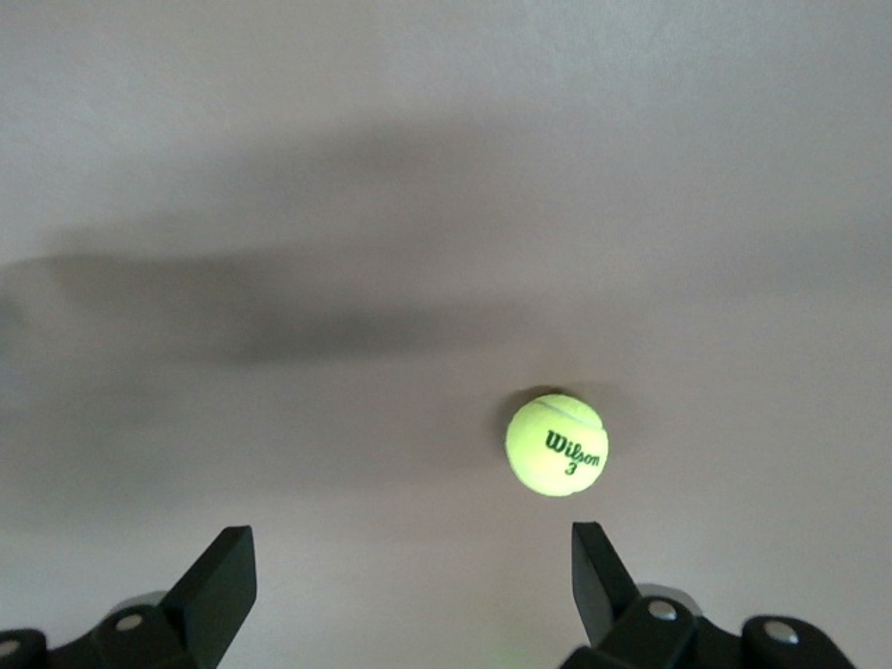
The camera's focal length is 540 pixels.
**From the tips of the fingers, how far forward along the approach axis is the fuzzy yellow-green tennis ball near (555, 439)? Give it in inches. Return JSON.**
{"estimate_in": 7.3}

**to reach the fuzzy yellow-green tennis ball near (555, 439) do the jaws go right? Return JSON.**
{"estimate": true}

